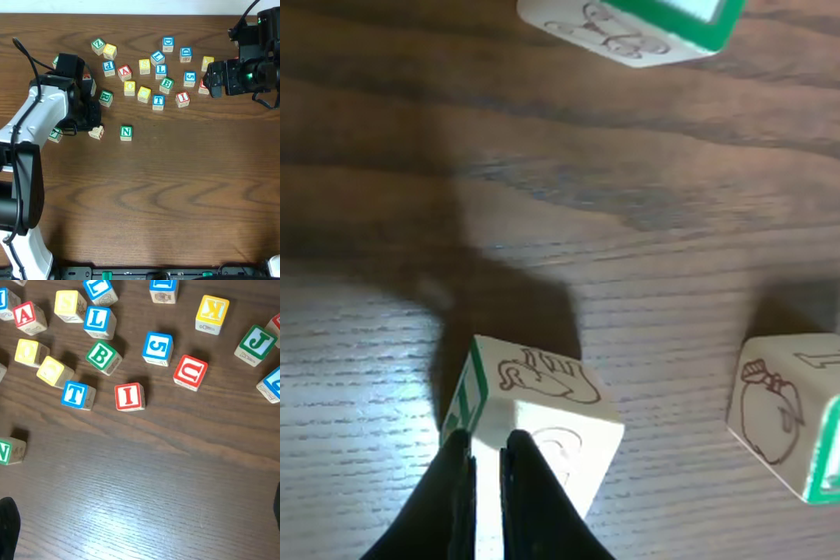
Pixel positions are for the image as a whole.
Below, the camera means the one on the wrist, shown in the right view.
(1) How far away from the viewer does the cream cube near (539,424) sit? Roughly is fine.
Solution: About 10 cm.
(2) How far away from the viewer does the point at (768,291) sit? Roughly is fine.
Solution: About 14 cm.
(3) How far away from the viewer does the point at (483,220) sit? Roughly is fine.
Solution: About 11 cm.
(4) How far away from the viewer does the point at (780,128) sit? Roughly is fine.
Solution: About 13 cm.
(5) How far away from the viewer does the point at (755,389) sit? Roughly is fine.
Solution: About 14 cm.
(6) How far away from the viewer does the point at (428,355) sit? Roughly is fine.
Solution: About 12 cm.
